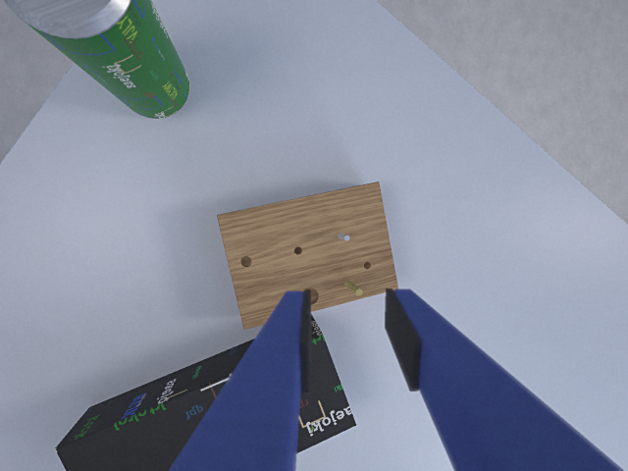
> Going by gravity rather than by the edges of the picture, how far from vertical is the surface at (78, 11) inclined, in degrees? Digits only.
90
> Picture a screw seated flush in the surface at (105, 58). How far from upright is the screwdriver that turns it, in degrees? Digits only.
90
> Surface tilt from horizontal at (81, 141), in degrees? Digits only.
0
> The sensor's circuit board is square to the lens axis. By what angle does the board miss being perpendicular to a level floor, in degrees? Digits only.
79
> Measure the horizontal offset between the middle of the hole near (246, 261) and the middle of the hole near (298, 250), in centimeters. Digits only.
4.0
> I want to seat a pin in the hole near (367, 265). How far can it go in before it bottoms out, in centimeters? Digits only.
0.4
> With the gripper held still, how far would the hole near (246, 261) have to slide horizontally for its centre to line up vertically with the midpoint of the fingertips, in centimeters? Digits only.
3.8
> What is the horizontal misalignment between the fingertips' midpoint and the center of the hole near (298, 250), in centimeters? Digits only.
0.3
